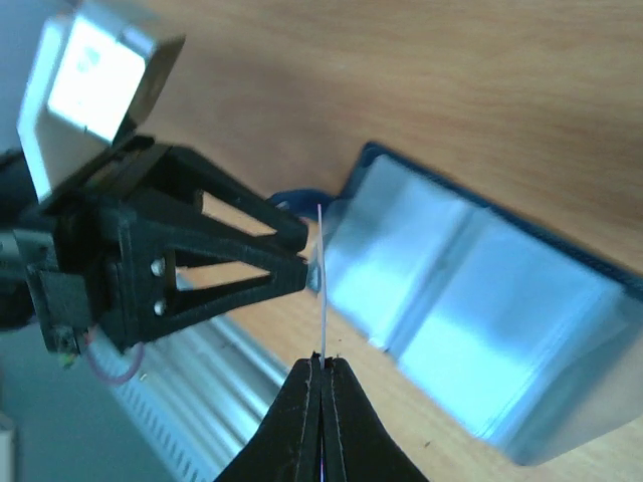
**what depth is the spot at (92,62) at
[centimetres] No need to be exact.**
13 cm or so.

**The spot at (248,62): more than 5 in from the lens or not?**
yes

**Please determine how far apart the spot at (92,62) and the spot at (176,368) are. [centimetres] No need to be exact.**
approx 29 cm

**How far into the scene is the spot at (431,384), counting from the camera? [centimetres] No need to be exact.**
20 cm.

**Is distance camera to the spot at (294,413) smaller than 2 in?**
no

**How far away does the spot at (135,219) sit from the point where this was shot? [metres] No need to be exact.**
Roughly 0.14 m.

